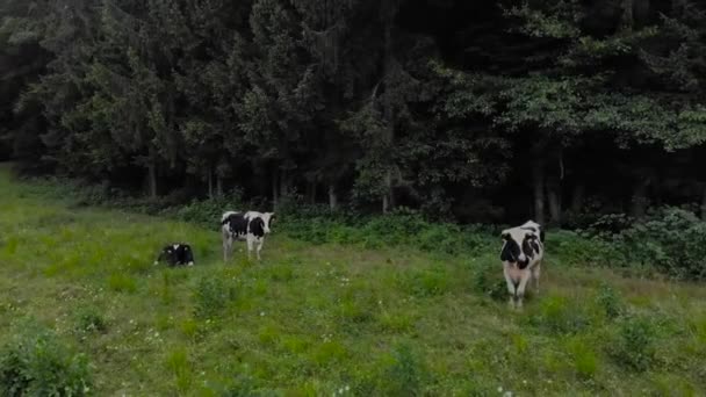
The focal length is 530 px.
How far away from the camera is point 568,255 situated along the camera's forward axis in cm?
1209

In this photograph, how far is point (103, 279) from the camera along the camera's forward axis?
10789 millimetres

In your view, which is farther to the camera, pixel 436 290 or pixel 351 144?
pixel 351 144

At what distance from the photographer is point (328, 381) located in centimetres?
664

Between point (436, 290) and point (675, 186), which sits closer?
point (436, 290)

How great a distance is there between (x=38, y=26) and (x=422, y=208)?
28.0 m

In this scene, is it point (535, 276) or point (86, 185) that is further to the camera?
point (86, 185)

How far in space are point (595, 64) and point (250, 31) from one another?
434 inches

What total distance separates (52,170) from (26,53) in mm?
7696

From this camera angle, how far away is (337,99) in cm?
1652

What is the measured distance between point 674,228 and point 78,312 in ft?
38.8

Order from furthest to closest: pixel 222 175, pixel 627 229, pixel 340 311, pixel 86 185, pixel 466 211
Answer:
pixel 86 185, pixel 222 175, pixel 466 211, pixel 627 229, pixel 340 311

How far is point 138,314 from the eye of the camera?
8.90 metres

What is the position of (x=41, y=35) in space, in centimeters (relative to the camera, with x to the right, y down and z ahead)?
(-1806, -945, 3084)

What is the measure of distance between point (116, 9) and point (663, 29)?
1957 cm

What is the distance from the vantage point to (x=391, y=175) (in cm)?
1498

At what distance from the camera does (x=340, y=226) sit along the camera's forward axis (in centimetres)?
1525

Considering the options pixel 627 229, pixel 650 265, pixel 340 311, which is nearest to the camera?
pixel 340 311

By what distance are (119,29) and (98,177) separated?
887 cm

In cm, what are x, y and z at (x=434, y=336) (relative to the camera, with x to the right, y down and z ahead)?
(121, 203, 785)

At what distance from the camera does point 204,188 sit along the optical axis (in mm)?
22875

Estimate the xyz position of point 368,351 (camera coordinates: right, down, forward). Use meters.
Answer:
(0.22, 2.13, 7.41)

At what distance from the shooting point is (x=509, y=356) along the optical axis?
7.16m
